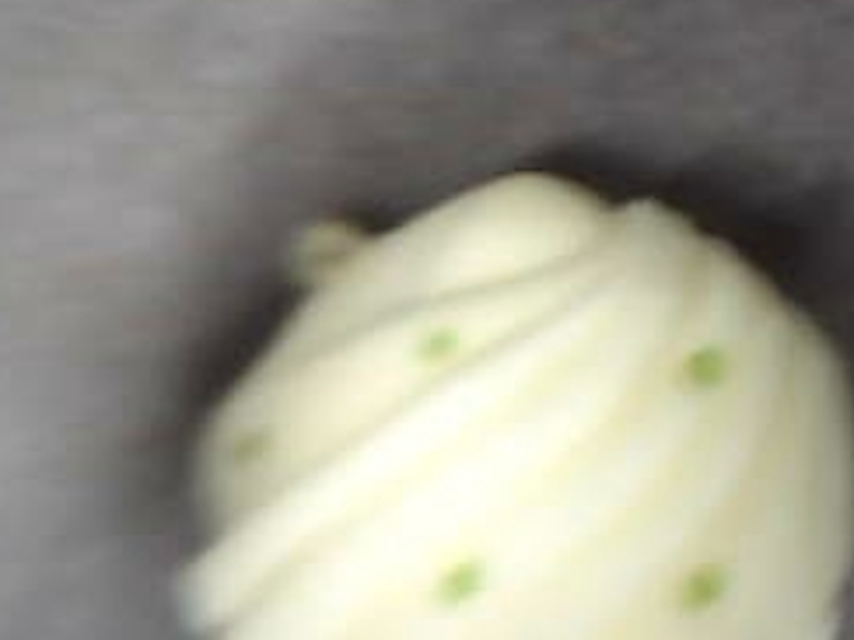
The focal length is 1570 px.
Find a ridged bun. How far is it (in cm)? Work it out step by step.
Pixel: (533, 508)
Endpoints: (205, 437), (836, 595)
Span in pixels = √((836 - 205)² + (595 - 437)²) = 650 px
True span ≈ 5.5 cm
Distance = focal length × true span / span in pixels = 1570 × 5.5 / 650 = 13.3 cm
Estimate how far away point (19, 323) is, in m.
0.150
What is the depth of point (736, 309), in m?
0.123
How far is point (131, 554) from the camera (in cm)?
15.3
